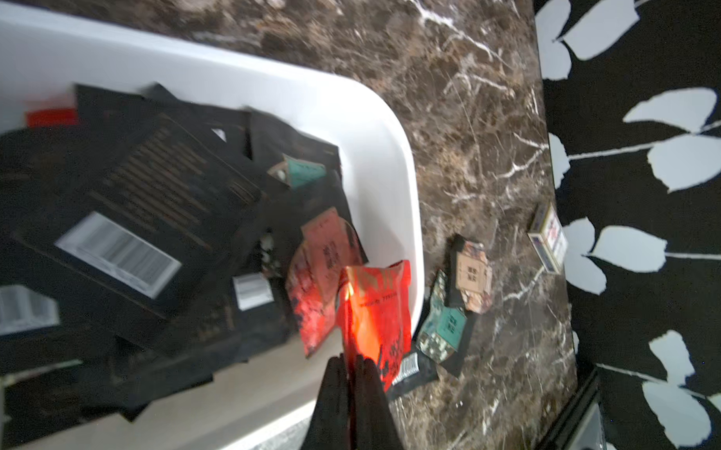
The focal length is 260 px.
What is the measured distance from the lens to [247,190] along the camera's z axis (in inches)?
5.35

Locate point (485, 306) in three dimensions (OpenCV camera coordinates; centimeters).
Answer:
(14.6, 8.9, 31.1)

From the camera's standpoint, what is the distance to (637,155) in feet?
1.412

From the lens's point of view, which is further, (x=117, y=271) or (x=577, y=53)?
(x=577, y=53)

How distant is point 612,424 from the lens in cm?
53.5

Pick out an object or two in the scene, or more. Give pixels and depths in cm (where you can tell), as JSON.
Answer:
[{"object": "red tea bag", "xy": [376, 309]}, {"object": "white storage box", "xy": [381, 156], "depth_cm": 17.9}]

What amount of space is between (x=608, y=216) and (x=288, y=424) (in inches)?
23.70

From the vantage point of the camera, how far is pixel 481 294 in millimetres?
308

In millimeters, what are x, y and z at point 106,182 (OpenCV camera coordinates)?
(-100, -16, 102)

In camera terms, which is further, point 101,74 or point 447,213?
point 447,213

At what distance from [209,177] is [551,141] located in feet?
2.019

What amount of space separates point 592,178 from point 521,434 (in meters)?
0.421

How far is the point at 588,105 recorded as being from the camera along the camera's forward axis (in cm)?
46.6

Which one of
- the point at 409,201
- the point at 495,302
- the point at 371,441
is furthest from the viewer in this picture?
the point at 495,302

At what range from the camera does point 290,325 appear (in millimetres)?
142

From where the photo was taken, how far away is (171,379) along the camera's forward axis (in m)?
0.113

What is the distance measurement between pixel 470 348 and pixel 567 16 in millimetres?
559

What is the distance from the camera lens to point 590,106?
1.524 feet
